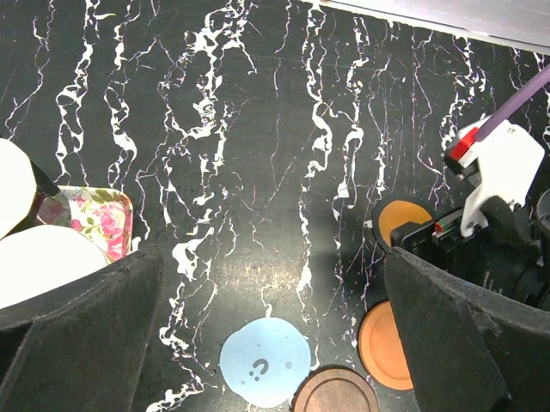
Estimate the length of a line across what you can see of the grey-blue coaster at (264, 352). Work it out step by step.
Physical size ≈ 8.4 cm
Opposite edges: (231, 334), (299, 385)
Apparent size = √((299 − 231)² + (385 − 334)²) = 85 px
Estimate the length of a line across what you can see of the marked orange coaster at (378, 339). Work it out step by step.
Physical size ≈ 7.9 cm
Opposite edges: (370, 311), (391, 388)
Apparent size = √((391 − 370)² + (388 − 311)²) = 80 px
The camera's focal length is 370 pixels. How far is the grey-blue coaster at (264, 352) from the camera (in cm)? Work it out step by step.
Distance from the camera = focal length × physical size / apparent size = 370 × 8.4 / 85 = 36.6 cm
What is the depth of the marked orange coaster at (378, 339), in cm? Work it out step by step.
Distance from the camera = focal length × physical size / apparent size = 370 × 7.9 / 80 = 36.5 cm
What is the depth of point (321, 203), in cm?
41.9
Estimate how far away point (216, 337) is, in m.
0.365
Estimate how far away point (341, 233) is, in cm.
41.5
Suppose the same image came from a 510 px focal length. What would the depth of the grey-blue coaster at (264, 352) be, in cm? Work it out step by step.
Distance from the camera = focal length × physical size / apparent size = 510 × 8.4 / 85 = 50.4 cm
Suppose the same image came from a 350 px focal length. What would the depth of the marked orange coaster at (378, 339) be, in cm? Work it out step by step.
Distance from the camera = focal length × physical size / apparent size = 350 × 7.9 / 80 = 34.6 cm
